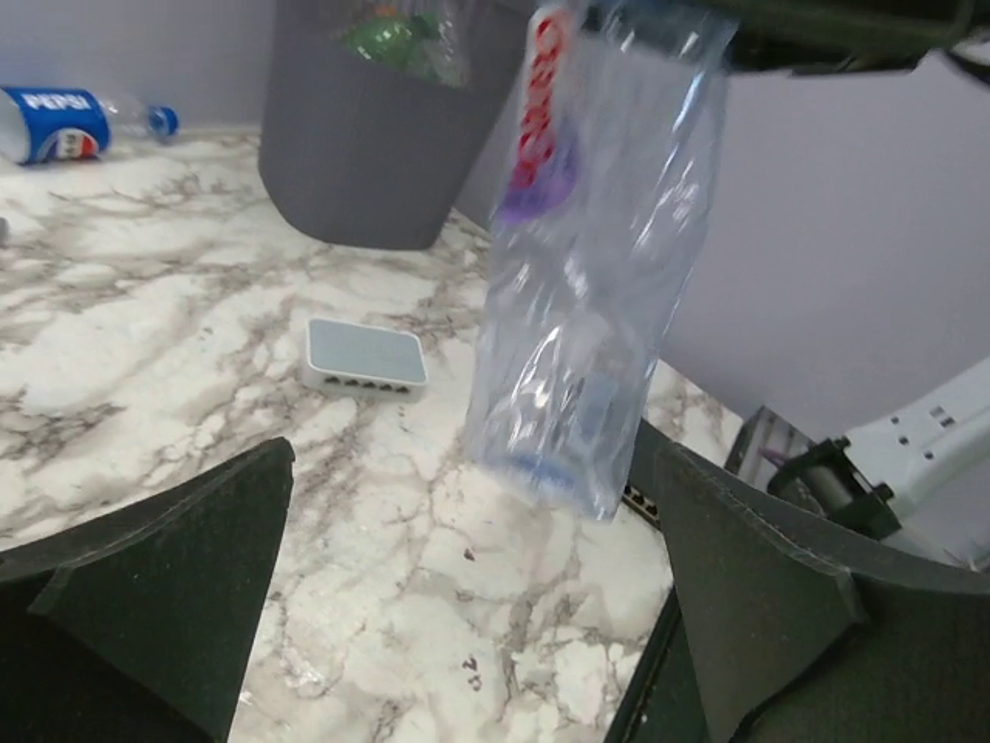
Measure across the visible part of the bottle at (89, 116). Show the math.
Real size ≈ 5.7 cm
Edge pixels: (89, 93), (89, 157)
Size in the image = 157 − 93 = 64 px
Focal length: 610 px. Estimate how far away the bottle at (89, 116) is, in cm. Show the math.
Distance from the camera = focal length × real size / size in the image = 610 × 5.7 / 64 = 54.3 cm
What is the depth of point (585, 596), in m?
0.455
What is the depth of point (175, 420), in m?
0.416
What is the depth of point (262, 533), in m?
0.130
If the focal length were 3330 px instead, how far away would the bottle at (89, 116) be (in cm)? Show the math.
Distance from the camera = focal length × real size / size in the image = 3330 × 5.7 / 64 = 296.6 cm
